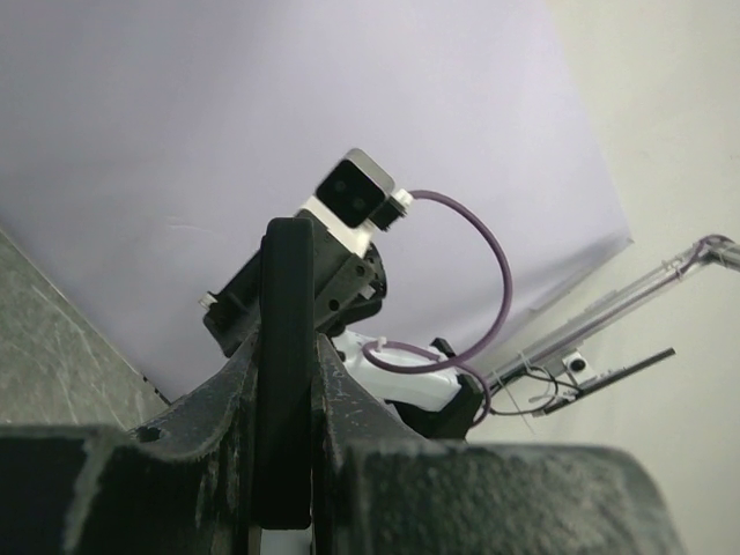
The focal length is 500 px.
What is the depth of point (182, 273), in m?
0.83
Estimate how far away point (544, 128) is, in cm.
83.1
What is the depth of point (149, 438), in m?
0.07
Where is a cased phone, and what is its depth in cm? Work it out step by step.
Position in the image: (285, 290)
Edges: (257, 372), (314, 374)
Apparent size = √((314 - 257)² + (374 - 372)²) = 57 px
Physical size ≈ 1.2 cm
Distance from the camera = focal length · physical size / apparent size = 500 · 1.2 / 57 = 10.5 cm
